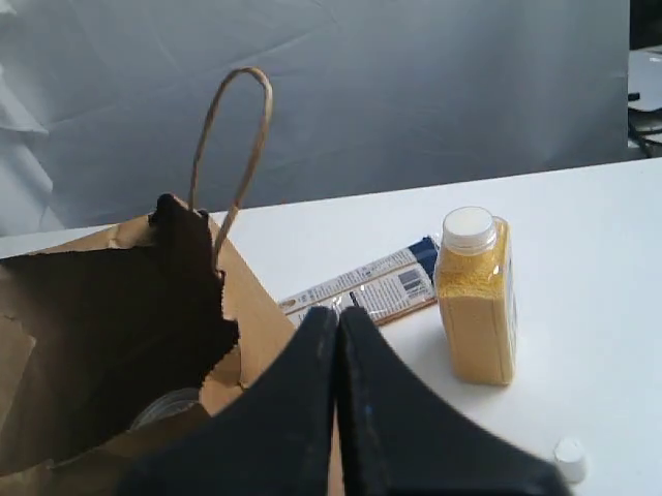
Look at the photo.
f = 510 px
> Report the depth value at the bag at pixel column 125, row 321.
Close to 40.5 centimetres.
> Based on this photo, what's the distance between the yellow-filled bottle at pixel column 476, row 295 and the flat packet at pixel column 362, row 284?
~18.9 centimetres
> How much farther from the viewer is the flat packet at pixel column 362, row 284 than the yellow-filled bottle at pixel column 476, row 295?
The gap is 17.3 centimetres.
> Please estimate how far the bag at pixel column 125, row 321 lies from the spot at column 314, row 243.
It comes to 31.6 centimetres.
> Between the spot at column 588, row 300 and the spot at column 184, row 415, how far is it?
I get 44.6 centimetres.
> Relative to the spot at column 614, row 423, how far back does the spot at column 588, row 300 sit?
About 9.7 centimetres further away.
> what depth is the spot at column 359, row 160 at
About 110.4 centimetres.
